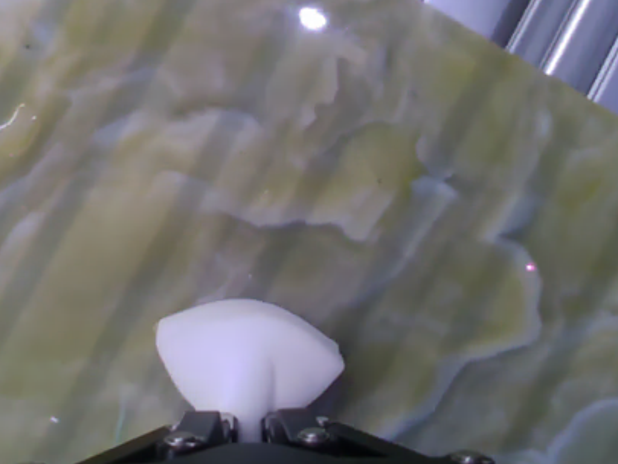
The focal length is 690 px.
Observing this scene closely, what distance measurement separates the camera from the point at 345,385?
280mm

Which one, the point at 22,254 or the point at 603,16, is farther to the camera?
the point at 603,16

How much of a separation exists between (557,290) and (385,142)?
92 mm

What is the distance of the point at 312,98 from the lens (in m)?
0.278

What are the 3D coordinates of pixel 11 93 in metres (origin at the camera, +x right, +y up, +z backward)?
(-0.118, 0.055, -0.268)

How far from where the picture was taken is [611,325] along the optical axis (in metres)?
0.290

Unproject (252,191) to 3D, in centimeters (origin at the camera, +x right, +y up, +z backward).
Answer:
(-2.3, 1.6, -27.6)

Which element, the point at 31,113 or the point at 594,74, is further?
the point at 594,74

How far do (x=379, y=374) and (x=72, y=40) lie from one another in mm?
182

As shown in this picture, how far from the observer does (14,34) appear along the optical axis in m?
0.268

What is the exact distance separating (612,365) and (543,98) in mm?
112

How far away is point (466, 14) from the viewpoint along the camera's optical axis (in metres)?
0.284

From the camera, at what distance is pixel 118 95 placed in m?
0.272

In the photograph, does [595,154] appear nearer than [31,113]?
No

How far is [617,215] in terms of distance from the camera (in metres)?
0.290

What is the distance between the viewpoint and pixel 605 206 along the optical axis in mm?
289

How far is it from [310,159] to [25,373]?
5.62 inches

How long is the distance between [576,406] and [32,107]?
9.82 inches

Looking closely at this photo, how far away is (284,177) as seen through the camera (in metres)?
0.278

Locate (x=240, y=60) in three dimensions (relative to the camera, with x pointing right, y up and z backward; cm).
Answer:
(-2.8, 6.9, -27.6)

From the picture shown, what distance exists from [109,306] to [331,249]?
9.2 centimetres
